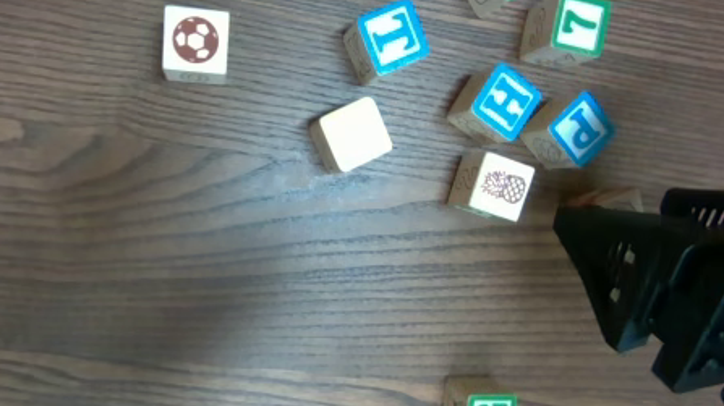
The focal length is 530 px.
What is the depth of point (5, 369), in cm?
28.6
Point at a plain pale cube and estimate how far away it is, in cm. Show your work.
Position in the image: (353, 135)
Edges: (317, 151), (383, 121)
Size in the image = sqrt((383 - 317)^2 + (151 - 121)^2) = 72 px
Actual size ≈ 3.7 cm
Distance from the camera = focal length * actual size / size in the image = 530 * 3.7 / 72 = 27.2 cm
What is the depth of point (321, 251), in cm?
30.2
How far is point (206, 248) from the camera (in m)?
0.292
